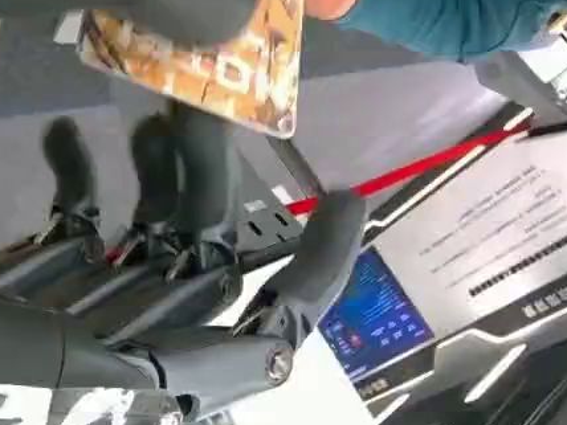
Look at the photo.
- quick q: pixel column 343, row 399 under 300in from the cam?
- yep
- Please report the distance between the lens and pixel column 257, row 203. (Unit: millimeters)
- 1572mm
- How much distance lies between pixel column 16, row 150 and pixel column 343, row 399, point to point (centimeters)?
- 255.8cm
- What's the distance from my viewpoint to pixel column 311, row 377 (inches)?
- 147.6in
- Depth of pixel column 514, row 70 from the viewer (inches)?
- 113.8in
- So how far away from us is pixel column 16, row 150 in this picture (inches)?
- 88.3in
